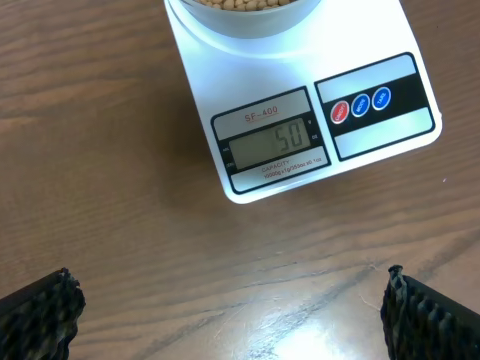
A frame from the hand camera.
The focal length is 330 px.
If the gripper moves 30 cm in the direction it points, is it still short of the display at (278,140), or not? Yes or no?
no
Operator here: in the gripper camera, should I jog up or down to aim at the white scale at (314,96)? Tell me briefly.
Up, as the camera sees it.
Left or right: which way must the jaws travel to line up with the display at (278,140)? Tell me briefly.
Should be right.
What left-right shift would put the TCP in line with the white scale at (314,96)? Tell me briefly.
Maybe 5.4 cm to the right.
